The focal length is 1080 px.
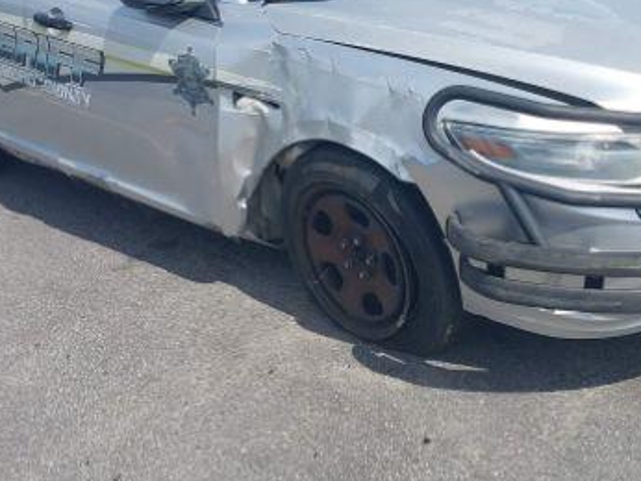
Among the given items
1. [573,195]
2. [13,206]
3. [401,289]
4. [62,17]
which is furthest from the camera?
[13,206]

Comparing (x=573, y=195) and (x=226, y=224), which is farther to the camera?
(x=226, y=224)

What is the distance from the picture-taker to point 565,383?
3.58 meters

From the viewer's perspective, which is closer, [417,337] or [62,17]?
[417,337]

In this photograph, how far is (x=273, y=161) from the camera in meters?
3.83

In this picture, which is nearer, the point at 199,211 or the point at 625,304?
the point at 625,304

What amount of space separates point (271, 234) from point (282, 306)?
1.12ft

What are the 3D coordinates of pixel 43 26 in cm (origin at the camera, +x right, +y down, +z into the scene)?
(-119, -92, 467)

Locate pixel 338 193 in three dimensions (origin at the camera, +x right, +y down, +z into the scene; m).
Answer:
(0.06, -0.16, 3.63)

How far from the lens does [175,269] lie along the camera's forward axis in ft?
15.5

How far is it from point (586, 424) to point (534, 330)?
13.2 inches

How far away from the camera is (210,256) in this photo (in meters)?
4.82

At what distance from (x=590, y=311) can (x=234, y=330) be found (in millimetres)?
1528

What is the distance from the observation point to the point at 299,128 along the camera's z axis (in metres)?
3.64

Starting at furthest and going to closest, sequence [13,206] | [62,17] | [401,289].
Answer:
[13,206]
[62,17]
[401,289]

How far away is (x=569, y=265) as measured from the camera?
3049 millimetres

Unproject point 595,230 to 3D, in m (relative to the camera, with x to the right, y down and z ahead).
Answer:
(0.79, -0.03, 3.06)

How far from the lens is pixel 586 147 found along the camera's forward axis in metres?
3.05

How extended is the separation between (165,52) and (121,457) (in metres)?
1.50

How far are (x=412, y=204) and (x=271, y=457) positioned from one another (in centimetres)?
90

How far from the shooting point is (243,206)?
4.01m

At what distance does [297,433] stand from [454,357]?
2.08 ft

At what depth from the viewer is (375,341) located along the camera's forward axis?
3844 mm
